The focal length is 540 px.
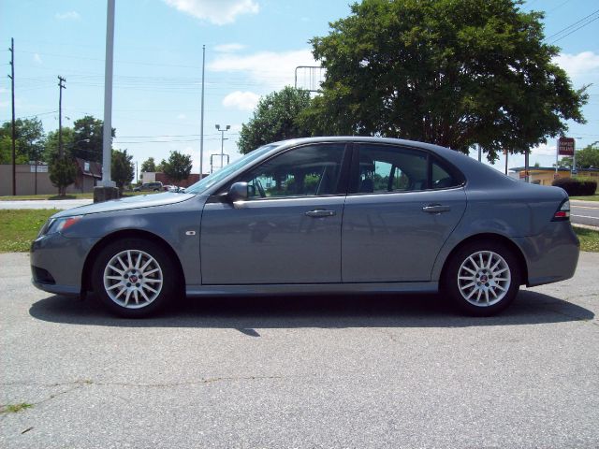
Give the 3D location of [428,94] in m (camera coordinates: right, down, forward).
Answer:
(3.57, -3.62, 14.99)

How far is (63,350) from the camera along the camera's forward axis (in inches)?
158

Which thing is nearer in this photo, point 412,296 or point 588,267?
point 412,296

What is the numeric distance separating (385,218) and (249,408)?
245cm

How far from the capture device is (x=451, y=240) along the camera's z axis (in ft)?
16.6

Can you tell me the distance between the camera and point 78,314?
5043mm

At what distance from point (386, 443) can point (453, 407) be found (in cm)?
63

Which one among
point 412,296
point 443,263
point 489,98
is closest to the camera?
point 443,263

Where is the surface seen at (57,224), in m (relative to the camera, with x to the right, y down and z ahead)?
(-2.21, 0.00, 4.95)

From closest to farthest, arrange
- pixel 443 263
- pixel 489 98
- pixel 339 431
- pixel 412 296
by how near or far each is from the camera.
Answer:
pixel 339 431
pixel 443 263
pixel 412 296
pixel 489 98

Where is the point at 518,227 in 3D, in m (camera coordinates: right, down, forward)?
(2.08, 0.03, 5.12)

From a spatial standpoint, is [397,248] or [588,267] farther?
[588,267]

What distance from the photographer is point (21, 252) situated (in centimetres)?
945

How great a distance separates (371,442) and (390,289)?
2455mm

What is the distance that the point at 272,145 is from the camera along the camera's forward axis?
5426mm

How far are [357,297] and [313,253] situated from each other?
4.64 ft

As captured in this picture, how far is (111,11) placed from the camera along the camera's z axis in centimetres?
1216

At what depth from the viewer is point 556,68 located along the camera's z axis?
1580cm

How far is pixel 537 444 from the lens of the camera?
2.70 m

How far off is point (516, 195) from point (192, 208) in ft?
10.0

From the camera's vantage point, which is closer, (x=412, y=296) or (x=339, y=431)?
(x=339, y=431)

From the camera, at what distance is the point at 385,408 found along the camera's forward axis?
310 cm

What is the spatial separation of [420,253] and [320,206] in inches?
40.6
